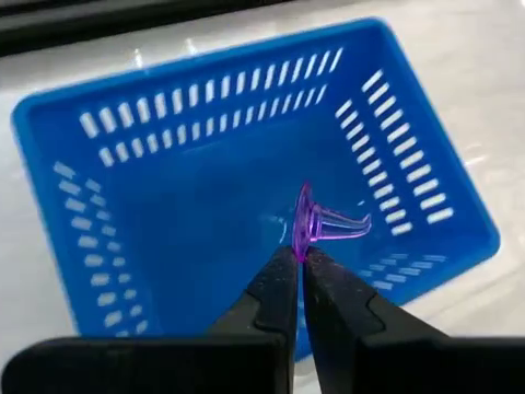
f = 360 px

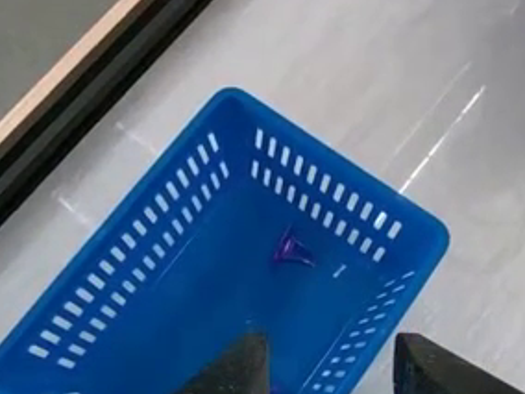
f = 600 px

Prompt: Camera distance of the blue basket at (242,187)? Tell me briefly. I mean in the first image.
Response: 18.2 cm or so.

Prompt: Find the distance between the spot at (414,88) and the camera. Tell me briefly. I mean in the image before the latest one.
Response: The depth is 15.2 cm.

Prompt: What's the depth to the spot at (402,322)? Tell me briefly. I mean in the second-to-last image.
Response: I'd estimate 6.2 cm.

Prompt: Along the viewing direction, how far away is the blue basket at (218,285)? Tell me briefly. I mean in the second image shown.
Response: It's about 28.0 cm away.

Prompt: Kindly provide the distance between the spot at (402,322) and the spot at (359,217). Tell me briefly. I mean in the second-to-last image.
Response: Close to 13.0 cm.

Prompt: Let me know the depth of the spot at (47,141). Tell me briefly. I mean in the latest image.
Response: Somewhere near 29.7 cm.

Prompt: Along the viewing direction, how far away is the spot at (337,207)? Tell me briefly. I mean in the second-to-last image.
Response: About 18.9 cm.

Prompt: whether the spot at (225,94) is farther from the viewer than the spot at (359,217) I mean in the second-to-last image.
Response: Nope.

